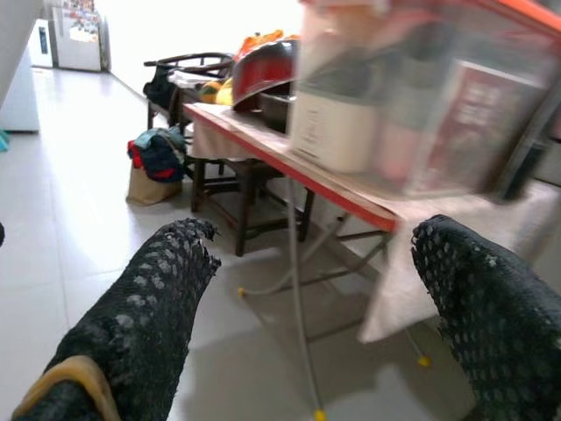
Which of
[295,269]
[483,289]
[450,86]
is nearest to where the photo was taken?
[483,289]

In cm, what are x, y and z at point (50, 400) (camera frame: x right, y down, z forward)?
(-4.6, 3.9, 7.1)

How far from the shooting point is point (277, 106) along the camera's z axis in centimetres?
87.2

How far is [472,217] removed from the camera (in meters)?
0.58

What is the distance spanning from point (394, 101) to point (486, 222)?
0.28 m

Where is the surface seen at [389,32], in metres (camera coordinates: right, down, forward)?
(0.142, -0.228, 0.471)

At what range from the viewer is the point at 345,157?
588 millimetres

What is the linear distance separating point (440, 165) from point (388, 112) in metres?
0.12

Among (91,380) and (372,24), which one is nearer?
(91,380)

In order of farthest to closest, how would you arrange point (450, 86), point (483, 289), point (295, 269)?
point (295, 269), point (450, 86), point (483, 289)

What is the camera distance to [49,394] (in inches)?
2.87

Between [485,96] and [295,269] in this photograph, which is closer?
[485,96]

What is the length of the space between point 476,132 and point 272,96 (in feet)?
1.59

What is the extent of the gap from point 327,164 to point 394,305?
258mm

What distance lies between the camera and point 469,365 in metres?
0.08

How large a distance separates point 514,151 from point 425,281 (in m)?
0.63

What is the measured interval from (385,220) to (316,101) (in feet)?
0.86

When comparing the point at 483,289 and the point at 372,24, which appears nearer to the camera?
the point at 483,289

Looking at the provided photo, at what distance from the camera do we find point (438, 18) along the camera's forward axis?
442 mm

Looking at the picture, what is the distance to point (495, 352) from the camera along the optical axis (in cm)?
6.7

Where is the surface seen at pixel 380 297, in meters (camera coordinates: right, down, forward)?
(0.145, 0.134, 0.524)

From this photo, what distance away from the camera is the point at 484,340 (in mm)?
70

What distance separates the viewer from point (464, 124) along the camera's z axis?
1.756 feet
